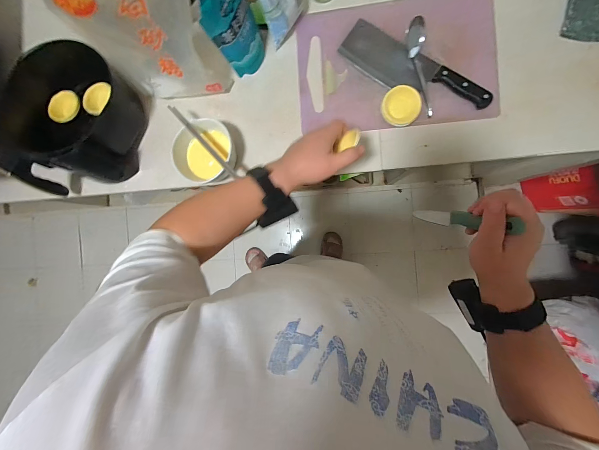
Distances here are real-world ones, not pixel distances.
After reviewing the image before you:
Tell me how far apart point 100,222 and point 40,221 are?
26.4cm

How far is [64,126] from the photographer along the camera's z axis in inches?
20.87

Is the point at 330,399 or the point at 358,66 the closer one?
the point at 330,399

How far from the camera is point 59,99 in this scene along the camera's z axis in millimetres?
525

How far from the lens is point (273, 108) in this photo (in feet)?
1.748

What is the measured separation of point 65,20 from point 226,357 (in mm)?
529

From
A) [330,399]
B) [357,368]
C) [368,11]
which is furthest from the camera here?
[368,11]

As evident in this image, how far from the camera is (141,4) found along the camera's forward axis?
37.5cm

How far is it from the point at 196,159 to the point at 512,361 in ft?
1.982

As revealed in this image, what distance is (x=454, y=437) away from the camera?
18.1 centimetres

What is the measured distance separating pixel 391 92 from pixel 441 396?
0.464 m

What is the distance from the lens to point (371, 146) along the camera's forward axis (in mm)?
513

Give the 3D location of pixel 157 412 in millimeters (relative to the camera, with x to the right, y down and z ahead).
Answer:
(-78, 103, 141)

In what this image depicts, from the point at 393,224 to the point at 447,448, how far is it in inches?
45.48

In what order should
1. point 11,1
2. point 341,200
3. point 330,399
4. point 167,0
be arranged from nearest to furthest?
1. point 330,399
2. point 167,0
3. point 11,1
4. point 341,200

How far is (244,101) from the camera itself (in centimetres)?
54.6

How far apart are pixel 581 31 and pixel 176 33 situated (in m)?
0.695

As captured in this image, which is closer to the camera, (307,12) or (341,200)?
(307,12)

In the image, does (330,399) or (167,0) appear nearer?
(330,399)

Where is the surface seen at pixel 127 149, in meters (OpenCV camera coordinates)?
(-0.371, -0.163, 0.550)

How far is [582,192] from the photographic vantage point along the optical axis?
2.796 ft

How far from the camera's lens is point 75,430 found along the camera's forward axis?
126 mm

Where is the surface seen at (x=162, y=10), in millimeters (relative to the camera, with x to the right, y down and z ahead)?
(-206, -321, 381)
